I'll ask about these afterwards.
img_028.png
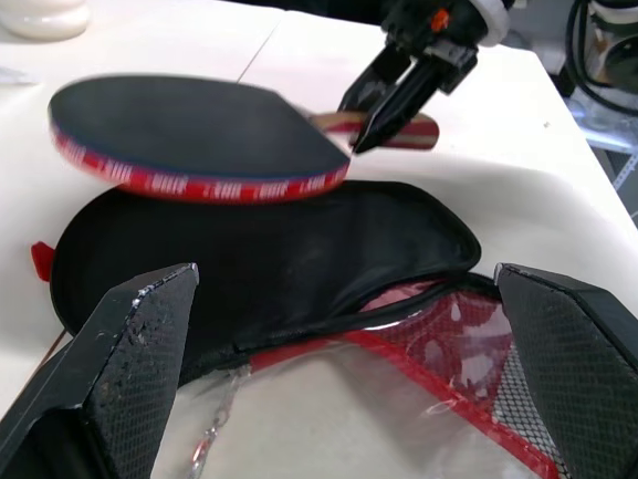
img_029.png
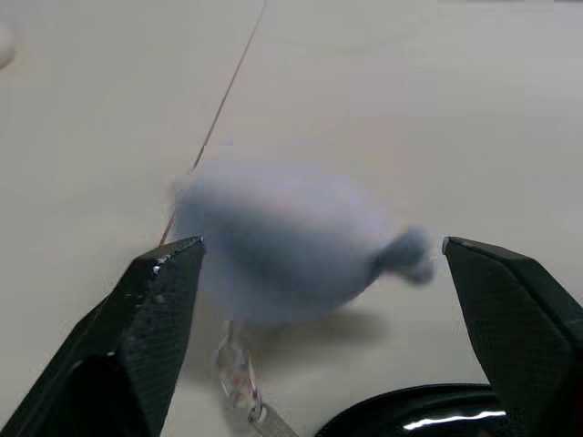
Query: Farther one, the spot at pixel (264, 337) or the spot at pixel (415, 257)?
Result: spot at pixel (264, 337)
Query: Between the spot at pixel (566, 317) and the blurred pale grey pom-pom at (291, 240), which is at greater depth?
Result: blurred pale grey pom-pom at (291, 240)
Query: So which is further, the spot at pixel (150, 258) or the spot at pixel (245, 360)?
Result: spot at pixel (245, 360)
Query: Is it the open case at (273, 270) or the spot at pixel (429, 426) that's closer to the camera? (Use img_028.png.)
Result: spot at pixel (429, 426)
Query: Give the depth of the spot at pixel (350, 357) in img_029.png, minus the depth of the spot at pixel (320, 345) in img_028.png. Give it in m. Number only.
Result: -0.10
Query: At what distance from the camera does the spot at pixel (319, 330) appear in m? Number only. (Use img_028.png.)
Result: 0.24
